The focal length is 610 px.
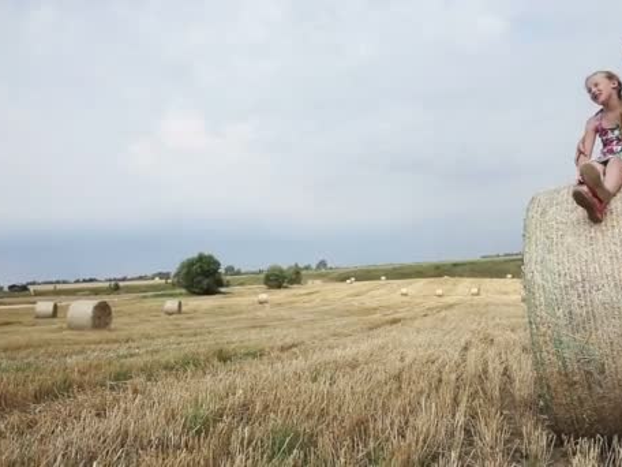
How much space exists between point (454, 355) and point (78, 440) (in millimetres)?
4721

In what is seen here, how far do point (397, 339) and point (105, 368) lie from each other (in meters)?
4.66

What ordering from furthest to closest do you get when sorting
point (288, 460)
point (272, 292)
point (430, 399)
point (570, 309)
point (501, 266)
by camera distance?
point (501, 266) > point (272, 292) > point (430, 399) > point (570, 309) > point (288, 460)

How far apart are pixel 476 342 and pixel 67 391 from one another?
18.9 feet

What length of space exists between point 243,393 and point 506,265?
52.5 meters

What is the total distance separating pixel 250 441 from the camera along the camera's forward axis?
3477mm

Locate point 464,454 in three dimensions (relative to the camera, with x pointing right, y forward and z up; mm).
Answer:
(873, 3446, -1253)

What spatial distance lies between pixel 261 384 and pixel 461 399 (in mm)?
1685

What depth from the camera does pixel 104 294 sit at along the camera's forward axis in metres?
50.1

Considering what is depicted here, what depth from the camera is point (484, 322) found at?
519 inches

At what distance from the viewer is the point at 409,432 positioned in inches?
134

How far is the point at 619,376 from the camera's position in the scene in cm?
335

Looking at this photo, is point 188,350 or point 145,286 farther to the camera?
point 145,286

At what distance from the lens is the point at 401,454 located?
10.1ft

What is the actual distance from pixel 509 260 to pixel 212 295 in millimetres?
31375

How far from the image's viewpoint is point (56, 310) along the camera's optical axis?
2409 centimetres

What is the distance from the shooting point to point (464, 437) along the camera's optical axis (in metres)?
3.76

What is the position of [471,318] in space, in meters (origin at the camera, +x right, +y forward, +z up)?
(3.92, 14.81, -2.09)

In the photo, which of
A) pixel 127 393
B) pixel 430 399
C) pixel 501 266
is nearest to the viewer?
pixel 430 399

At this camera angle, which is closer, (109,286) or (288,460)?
(288,460)

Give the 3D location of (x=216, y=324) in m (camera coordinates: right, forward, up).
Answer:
(-2.75, 17.94, -2.64)

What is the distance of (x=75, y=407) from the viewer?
4883 millimetres
